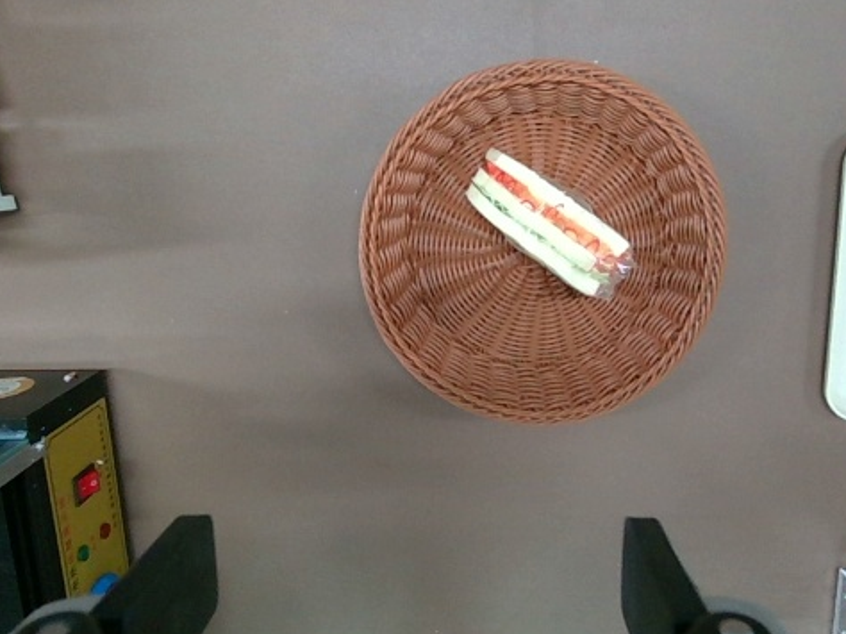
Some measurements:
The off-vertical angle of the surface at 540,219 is 44°.
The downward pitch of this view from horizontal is 75°.
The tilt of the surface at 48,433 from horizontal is 90°.
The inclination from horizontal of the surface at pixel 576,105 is 58°.
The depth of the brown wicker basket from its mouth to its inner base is 4.6 centimetres.
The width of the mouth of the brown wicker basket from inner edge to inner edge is 27.4 centimetres.
